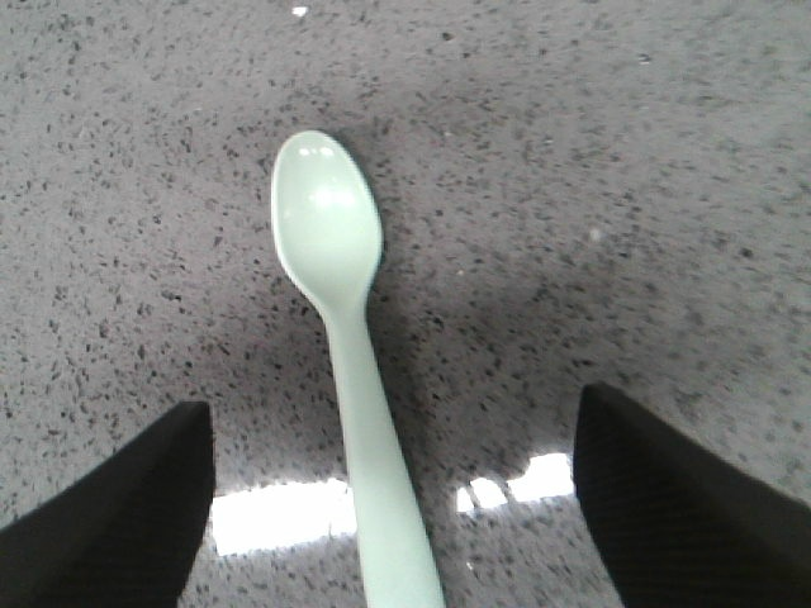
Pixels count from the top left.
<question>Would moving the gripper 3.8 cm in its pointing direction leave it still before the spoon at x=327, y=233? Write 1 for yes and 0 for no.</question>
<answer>1</answer>
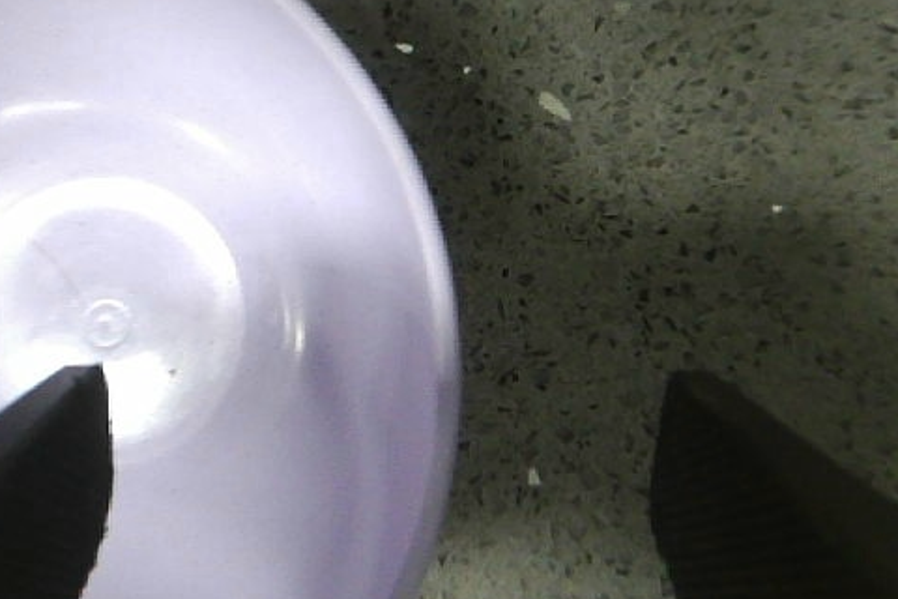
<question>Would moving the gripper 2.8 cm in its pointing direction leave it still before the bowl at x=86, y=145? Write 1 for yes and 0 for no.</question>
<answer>1</answer>
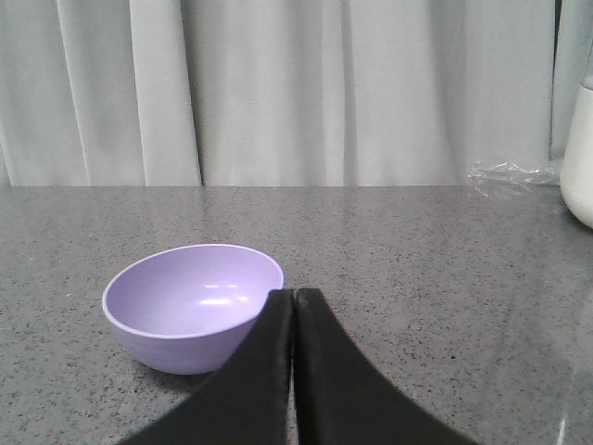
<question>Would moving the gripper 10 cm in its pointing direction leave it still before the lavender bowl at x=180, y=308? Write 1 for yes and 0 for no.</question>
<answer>1</answer>
